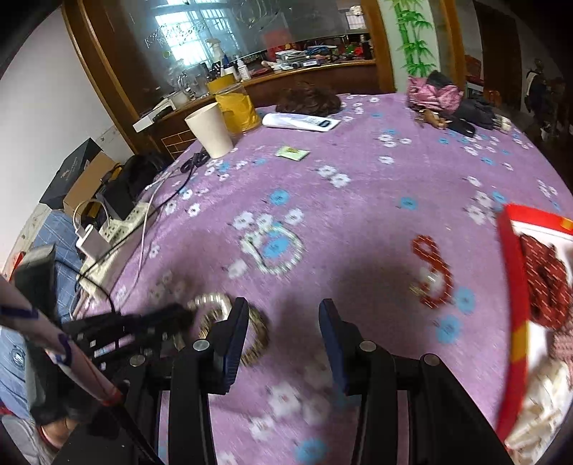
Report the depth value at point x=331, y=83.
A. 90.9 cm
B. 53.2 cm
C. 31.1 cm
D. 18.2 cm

B.

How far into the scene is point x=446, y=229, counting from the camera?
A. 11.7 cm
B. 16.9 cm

B.

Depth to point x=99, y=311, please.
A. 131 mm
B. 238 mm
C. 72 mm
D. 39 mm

B.

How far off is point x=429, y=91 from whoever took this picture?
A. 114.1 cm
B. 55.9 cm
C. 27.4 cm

C.

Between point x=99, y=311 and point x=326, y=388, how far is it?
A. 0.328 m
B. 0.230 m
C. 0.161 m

A.

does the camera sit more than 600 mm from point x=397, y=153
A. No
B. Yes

A.

